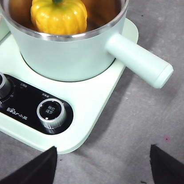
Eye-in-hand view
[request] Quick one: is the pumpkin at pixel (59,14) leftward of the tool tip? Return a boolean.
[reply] True
